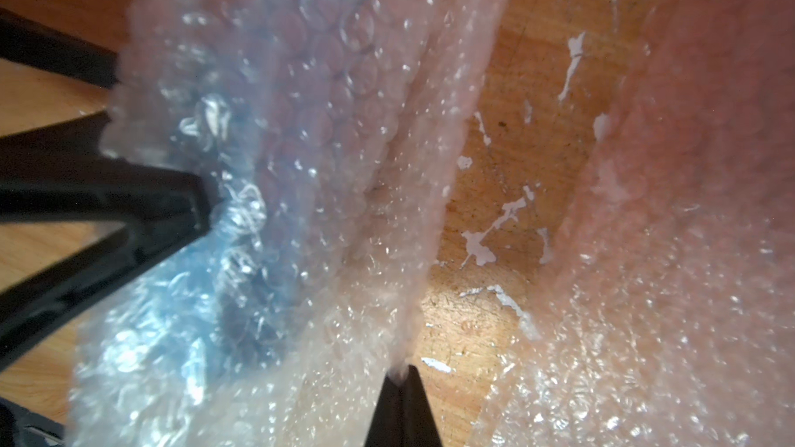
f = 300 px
[request] Relative to the gripper, where exactly is the bubble wrap at pixel (x=671, y=383): left/right, above/below, ahead/behind?
[reply] 0.11 metres right, 0.03 metres down, 0.02 metres forward
